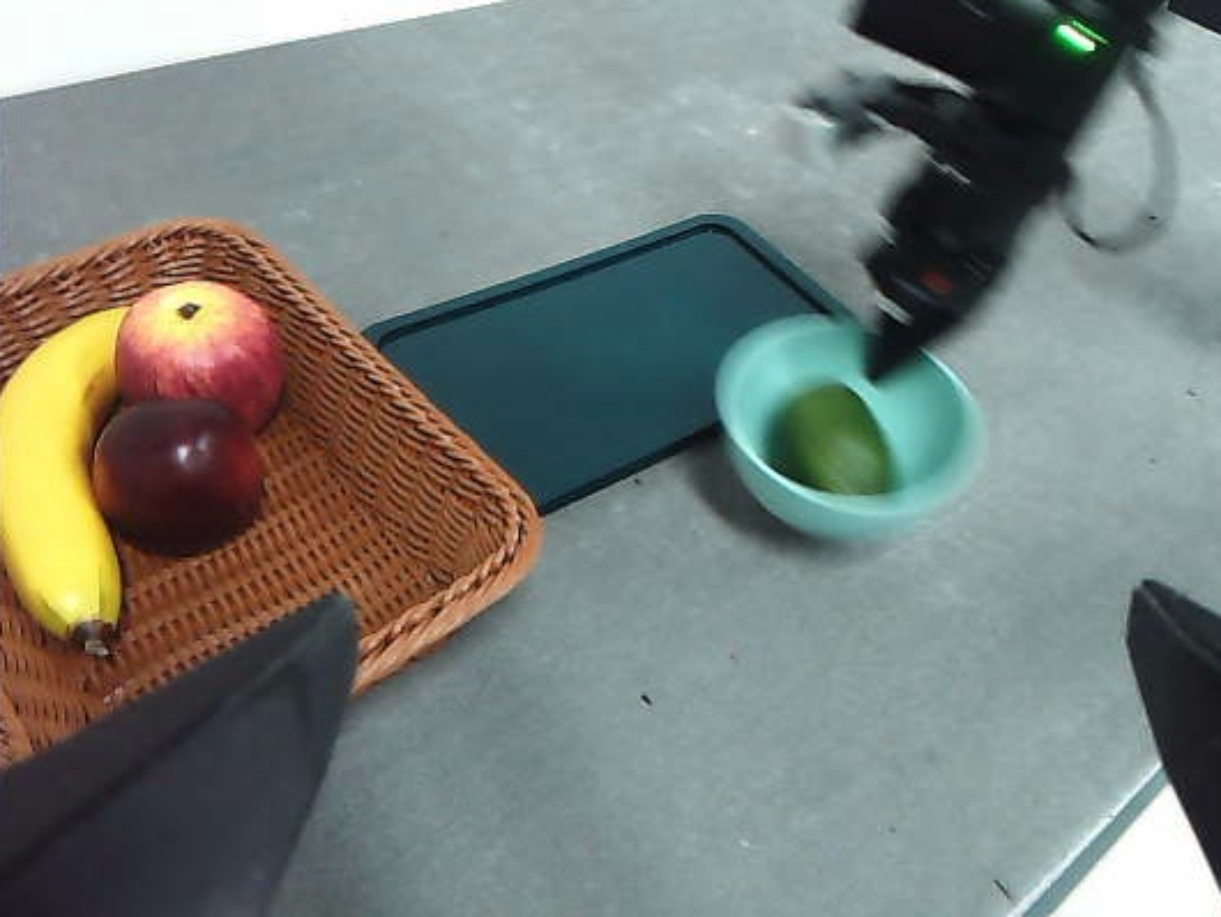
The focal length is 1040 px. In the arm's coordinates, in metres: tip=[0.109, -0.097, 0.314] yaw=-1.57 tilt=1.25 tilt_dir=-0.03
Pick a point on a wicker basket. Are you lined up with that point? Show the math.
Wicker basket: at (339, 526)
Going straight down, the gripper lands: below the picture
Error right in the picture ~ -0.160 m
Error up in the picture ~ 0.245 m
Picture right, in the arm's axes = (cos(yaw), sin(yaw)) = (cos(-1.57), sin(-1.57)) = (0.001, -1.000)
Picture up, in the arm's axes = (-sin(yaw), cos(yaw)) = (1.000, 0.001)
Move = error right * picture right + error up * picture up = -0.160 * (0.001, -1.000) + 0.245 * (1.000, 0.001) = (0.245, 0.160) m
Target = tip + move = (0.109, -0.097) + (0.245, 0.160) = (0.354, 0.063) m
Length of the move = sqrt(0.245**2 + 0.160**2) = 0.293 m
Lined up (within 0.02 m)? 0.293 >= 0.02, so no
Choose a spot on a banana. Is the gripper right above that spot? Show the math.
Banana: at (51, 480)
Going straight down, the gripper lands: below the picture
Error right in the picture ~ -0.262 m
Error up in the picture ~ 0.223 m
Picture right, in the arm's axes = (cos(yaw), sin(yaw)) = (cos(-1.57), sin(-1.57)) = (0.001, -1.000)
Picture up, in the arm's axes = (-sin(yaw), cos(yaw)) = (1.000, 0.001)
Move = error right * picture right + error up * picture up = -0.262 * (0.001, -1.000) + 0.223 * (1.000, 0.001) = (0.223, 0.262) m
Target = tip + move = (0.109, -0.097) + (0.223, 0.262) = (0.332, 0.165) m
Length of the move = sqrt(0.223**2 + 0.262**2) = 0.344 m
Lined up (within 0.02 m)? 0.344 >= 0.02, so no
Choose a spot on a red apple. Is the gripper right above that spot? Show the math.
Red apple: at (201, 349)
Going straight down, the gripper lands: below the picture
Error right in the picture ~ -0.221 m
Error up in the picture ~ 0.283 m
Picture right, in the arm's axes = (cos(yaw), sin(yaw)) = (cos(-1.57), sin(-1.57)) = (0.001, -1.000)
Picture up, in the arm's axes = (-sin(yaw), cos(yaw)) = (1.000, 0.001)
Move = error right * picture right + error up * picture up = -0.221 * (0.001, -1.000) + 0.283 * (1.000, 0.001) = (0.283, 0.221) m
Target = tip + move = (0.109, -0.097) + (0.283, 0.221) = (0.392, 0.124) m
Length of the move = sqrt(0.283**2 + 0.221**2) = 0.359 m
Lined up (within 0.02 m)? 0.359 >= 0.02, so no
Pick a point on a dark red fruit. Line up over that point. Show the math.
Dark red fruit: at (176, 475)
Going straight down, the gripper lands: below the picture
Error right in the picture ~ -0.211 m
Error up in the picture ~ 0.224 m
Picture right, in the arm's axes = (cos(yaw), sin(yaw)) = (cos(-1.57), sin(-1.57)) = (0.001, -1.000)
Picture up, in the arm's axes = (-sin(yaw), cos(yaw)) = (1.000, 0.001)
Move = error right * picture right + error up * picture up = -0.211 * (0.001, -1.000) + 0.224 * (1.000, 0.001) = (0.224, 0.211) m
Target = tip + move = (0.109, -0.097) + (0.224, 0.211) = (0.333, 0.114) m
Length of the move = sqrt(0.224**2 + 0.211**2) = 0.308 m
Lined up before the move (within 0.02 m)? 0.308 >= 0.02, so no
